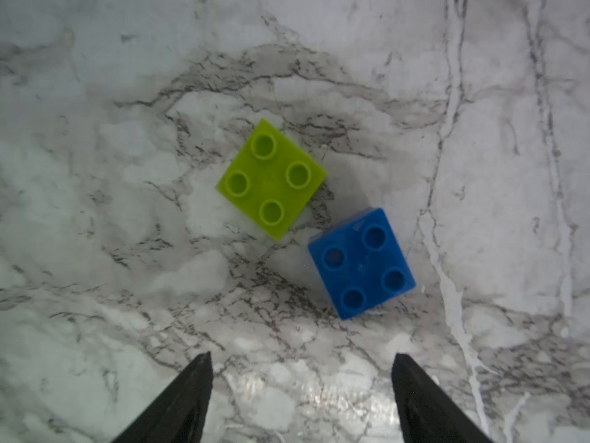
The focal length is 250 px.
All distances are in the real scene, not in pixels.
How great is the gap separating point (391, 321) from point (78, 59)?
178 millimetres

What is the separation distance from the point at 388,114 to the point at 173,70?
0.094 meters

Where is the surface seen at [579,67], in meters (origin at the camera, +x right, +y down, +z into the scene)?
(0.112, -0.057, 0.096)

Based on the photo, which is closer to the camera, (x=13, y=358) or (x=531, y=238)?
(x=531, y=238)

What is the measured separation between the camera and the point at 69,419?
12.8 cm

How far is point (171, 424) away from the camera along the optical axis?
6.6 centimetres

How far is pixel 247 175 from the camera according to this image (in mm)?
92

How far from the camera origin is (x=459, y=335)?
0.354 feet

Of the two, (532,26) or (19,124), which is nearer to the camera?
(532,26)

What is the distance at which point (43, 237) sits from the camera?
0.121m

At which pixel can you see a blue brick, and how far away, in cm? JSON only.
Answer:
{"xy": [361, 263], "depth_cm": 9.2}

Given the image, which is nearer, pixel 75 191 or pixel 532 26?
pixel 532 26

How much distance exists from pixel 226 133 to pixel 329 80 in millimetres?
49

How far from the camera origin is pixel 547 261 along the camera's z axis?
0.103 metres

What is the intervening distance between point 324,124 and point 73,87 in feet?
0.378

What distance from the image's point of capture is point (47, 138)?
117 mm

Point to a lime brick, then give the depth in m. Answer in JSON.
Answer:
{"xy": [271, 178], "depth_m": 0.093}

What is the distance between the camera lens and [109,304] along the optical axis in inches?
4.77

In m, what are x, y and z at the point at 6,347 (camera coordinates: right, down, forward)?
(-0.148, 0.061, 0.128)
